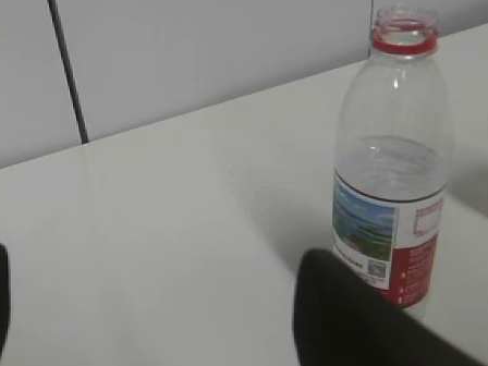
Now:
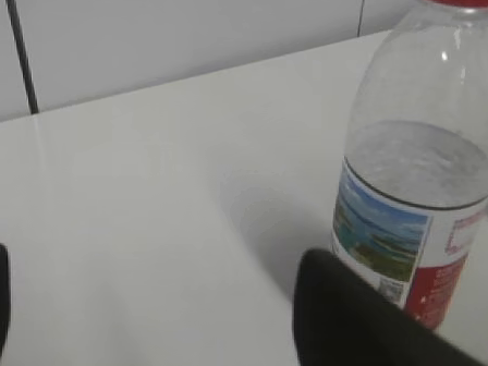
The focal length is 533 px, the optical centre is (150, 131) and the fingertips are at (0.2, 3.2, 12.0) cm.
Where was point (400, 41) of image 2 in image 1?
[366, 78]
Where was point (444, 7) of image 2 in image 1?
[391, 55]
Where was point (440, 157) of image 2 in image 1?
[402, 161]
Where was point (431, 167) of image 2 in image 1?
[396, 169]
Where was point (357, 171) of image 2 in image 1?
[343, 177]
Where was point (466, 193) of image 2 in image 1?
[423, 188]
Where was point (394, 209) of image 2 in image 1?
[371, 204]
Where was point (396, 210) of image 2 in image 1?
[372, 204]
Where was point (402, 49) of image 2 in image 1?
[368, 84]
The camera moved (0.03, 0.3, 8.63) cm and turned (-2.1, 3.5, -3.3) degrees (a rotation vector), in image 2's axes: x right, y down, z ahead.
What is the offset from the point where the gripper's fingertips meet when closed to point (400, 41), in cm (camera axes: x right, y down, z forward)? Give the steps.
Same point in image 1: (366, 78)
Lens distortion: small
With the camera's turn undone = (366, 78) rotated by (2.1, -3.5, 3.3) degrees = (333, 71)
Parallax in x = 333 - 400 = -67 px
Pixels from centre = 333 - 150 = 183 px
Depth = (focal length * move right - pixels from centre * move ahead) / parallax = (533 * 0.03 - 183 * 8.63) / (-67) = (15.99 - 1579.29) / (-67) = -1563.3 / (-67) = 23.3 cm
Right of the camera = (x - centre x) * depth / focal length = (400 - 150) * 23.3 / 533 = 10.9 cm
Down from the camera = (y - centre y) * depth / focal length = (41 - 131) * 23.3 / 533 = -3.9 cm
From the fingertips = (right, down, depth) - fingertips = (10.9, -3.9, 23.3) - (0.2, 3.2, 12.0) = (10.7, -7.1, 11.3) cm
Would closing now pinch that exact spot? no
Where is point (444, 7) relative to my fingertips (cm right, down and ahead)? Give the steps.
Same point in image 1: (391, 55)
Lens distortion: small
With the camera's turn undone = (391, 55) rotated by (2.1, -3.5, 3.3) degrees = (358, 50)
Parallax in x = 358 - 444 = -86 px
Pixels from centre = 358 - 150 = 208 px
Depth = (focal length * move right - pixels from centre * move ahead) / parallax = (533 * 0.03 - 208 * 8.63) / (-86) = (15.99 - 1795.04) / (-86) = -1779.05 / (-86) = 20.7 cm
Right of the camera = (x - centre x) * depth / focal length = (444 - 150) * 20.7 / 533 = 11.4 cm
Down from the camera = (y - centre y) * depth / focal length = (7 - 131) * 20.7 / 533 = -4.8 cm
From the fingertips = (right, down, depth) - fingertips = (11.4, -4.8, 20.7) - (0.2, 3.2, 12.0) = (11.2, -8.0, 8.7) cm
Would closing now pinch that exact spot? no
